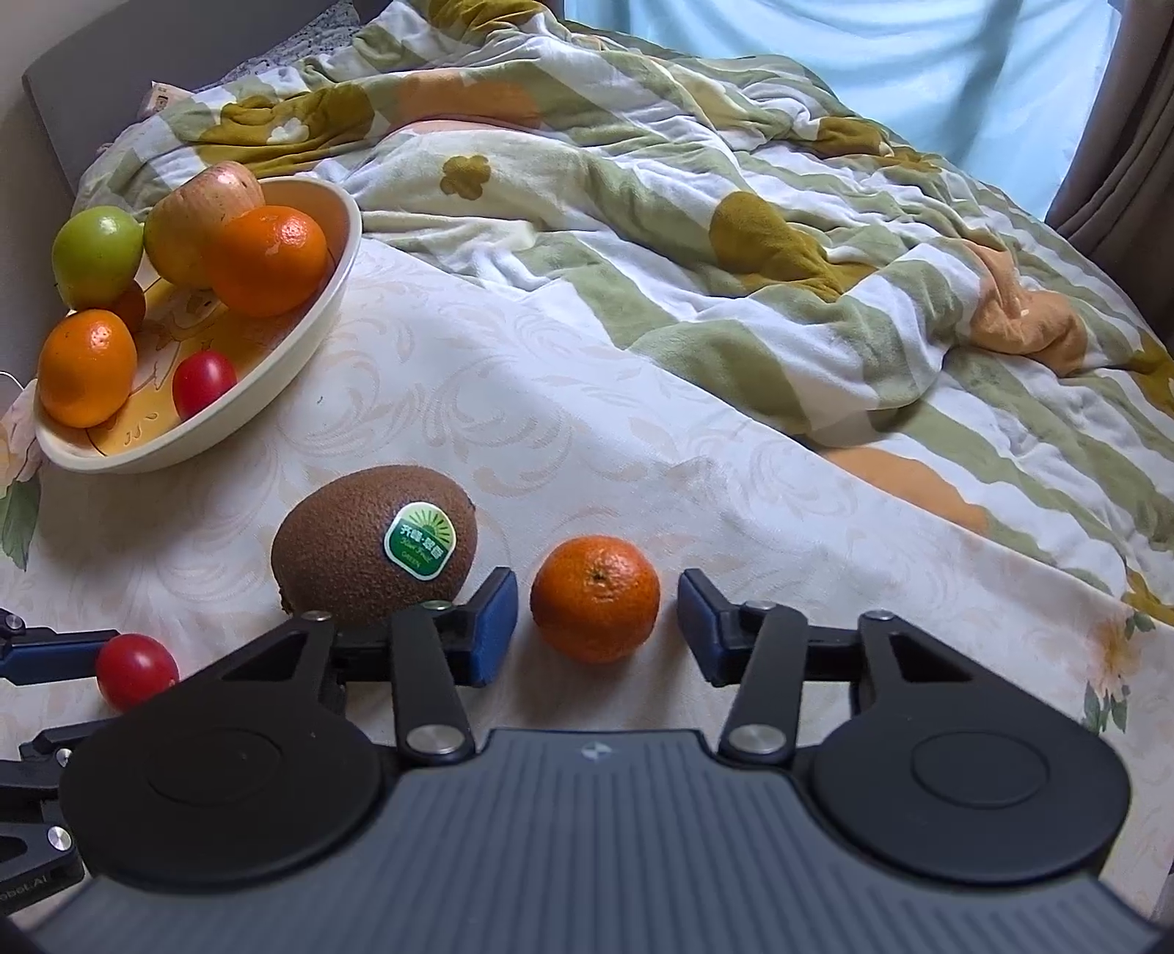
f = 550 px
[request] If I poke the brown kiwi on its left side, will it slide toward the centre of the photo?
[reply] yes
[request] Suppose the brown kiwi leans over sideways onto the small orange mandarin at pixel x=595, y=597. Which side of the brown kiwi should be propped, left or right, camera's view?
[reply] right
